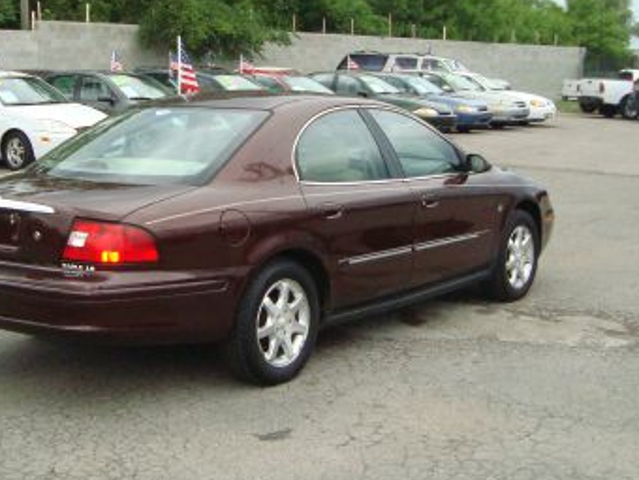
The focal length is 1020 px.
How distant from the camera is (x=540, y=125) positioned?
95.5ft

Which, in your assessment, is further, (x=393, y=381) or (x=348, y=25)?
(x=348, y=25)

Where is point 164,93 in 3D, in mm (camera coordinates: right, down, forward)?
(-2790, -2642, 18205)

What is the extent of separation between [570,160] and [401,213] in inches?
507

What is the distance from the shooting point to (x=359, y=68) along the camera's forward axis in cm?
3113

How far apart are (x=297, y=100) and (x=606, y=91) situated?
1205 inches

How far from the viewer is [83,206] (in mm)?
4825

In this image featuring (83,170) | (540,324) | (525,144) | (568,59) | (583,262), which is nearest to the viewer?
(83,170)

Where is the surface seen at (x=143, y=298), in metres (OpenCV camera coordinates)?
(-0.81, 0.27, 4.70)

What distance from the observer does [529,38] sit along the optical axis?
54290 millimetres

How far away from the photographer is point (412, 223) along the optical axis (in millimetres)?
6166

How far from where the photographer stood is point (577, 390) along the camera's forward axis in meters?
5.48

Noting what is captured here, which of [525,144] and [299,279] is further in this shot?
[525,144]

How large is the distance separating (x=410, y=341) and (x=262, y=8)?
3074 centimetres

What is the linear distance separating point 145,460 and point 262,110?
7.26 ft

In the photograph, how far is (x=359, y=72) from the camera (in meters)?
26.2

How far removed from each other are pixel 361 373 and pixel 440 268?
44.8 inches

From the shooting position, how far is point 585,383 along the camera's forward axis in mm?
5611

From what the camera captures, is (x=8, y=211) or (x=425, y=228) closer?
(x=8, y=211)

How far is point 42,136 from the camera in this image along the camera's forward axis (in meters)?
14.4

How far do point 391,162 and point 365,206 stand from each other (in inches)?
21.9

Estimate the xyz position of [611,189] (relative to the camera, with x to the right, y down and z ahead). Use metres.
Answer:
(3.92, -0.69, 14.16)

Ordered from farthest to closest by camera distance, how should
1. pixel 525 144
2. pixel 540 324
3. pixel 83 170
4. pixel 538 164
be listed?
pixel 525 144, pixel 538 164, pixel 540 324, pixel 83 170
